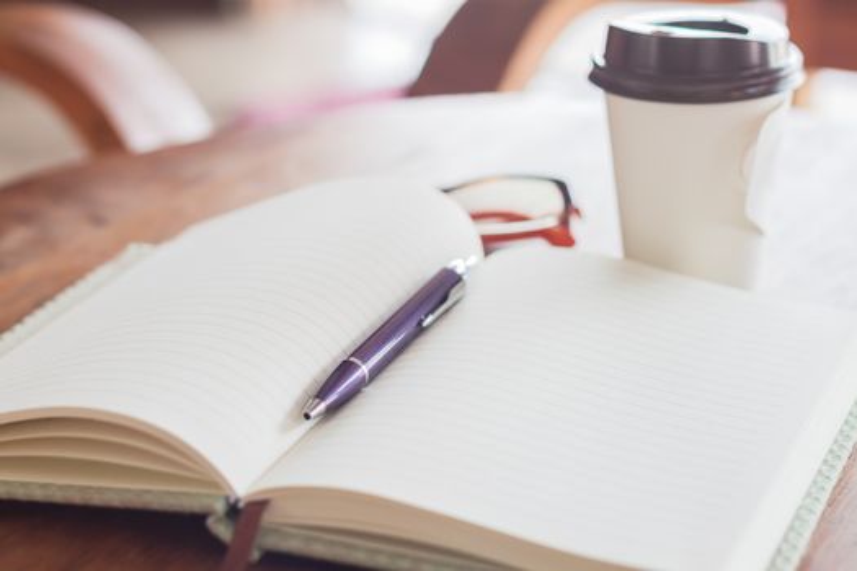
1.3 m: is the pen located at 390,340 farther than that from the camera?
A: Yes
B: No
B
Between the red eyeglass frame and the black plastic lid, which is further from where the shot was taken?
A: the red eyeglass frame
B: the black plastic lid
A
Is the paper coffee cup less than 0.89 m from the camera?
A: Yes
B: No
A
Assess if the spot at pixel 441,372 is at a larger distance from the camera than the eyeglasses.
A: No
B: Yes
A
